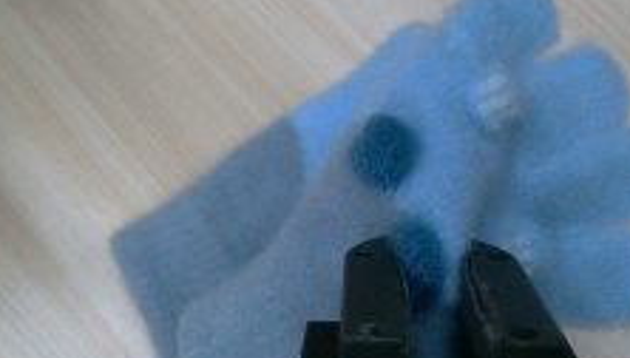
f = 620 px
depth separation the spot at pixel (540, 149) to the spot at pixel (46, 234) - 104 mm
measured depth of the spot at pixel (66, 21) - 226 mm
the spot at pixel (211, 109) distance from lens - 210 mm
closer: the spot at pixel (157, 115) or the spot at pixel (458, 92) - the spot at pixel (458, 92)
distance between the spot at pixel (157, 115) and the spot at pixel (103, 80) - 23 mm
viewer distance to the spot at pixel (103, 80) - 217 mm
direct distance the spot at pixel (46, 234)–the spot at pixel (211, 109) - 66 mm
